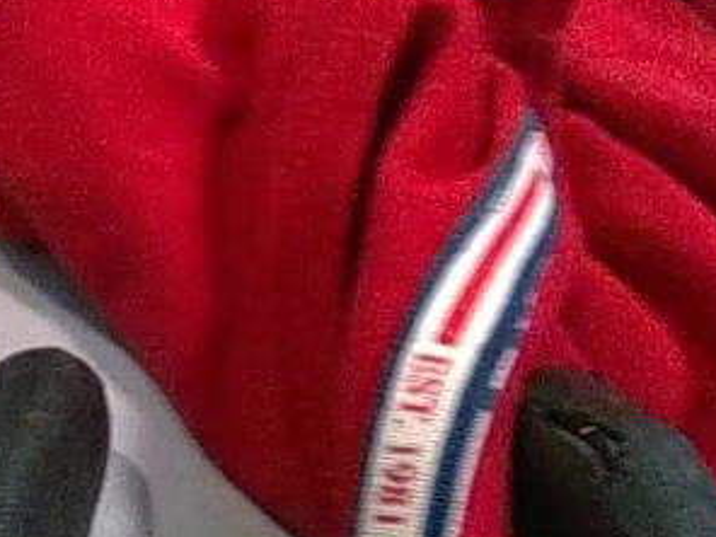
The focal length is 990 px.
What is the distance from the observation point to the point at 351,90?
105mm

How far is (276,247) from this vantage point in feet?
0.335

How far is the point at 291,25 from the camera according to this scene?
0.114m

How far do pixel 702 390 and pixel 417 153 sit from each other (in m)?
0.044

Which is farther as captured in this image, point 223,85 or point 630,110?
point 630,110

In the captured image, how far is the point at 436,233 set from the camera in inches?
3.65

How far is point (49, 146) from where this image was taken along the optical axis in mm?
118

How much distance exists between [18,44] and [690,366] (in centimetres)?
9.1

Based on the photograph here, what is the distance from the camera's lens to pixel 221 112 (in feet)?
0.376

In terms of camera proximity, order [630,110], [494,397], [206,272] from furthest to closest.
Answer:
[630,110]
[206,272]
[494,397]

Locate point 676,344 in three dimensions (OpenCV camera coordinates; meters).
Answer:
(0.036, 0.009, 0.118)

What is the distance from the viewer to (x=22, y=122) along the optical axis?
0.122 m

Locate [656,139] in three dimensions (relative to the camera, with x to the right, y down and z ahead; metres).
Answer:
(0.040, -0.018, 0.144)

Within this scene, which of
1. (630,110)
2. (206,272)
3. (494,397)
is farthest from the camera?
(630,110)

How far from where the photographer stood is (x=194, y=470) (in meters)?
0.111

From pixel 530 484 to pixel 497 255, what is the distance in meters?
0.021

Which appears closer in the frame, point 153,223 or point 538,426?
point 538,426

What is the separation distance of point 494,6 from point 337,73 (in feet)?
0.141

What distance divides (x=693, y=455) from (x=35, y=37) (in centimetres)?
9.2

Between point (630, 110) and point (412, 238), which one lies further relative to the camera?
point (630, 110)

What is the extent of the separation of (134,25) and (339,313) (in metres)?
0.049

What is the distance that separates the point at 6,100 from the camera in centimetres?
12.4

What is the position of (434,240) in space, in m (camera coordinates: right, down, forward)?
(0.007, -0.002, 0.092)
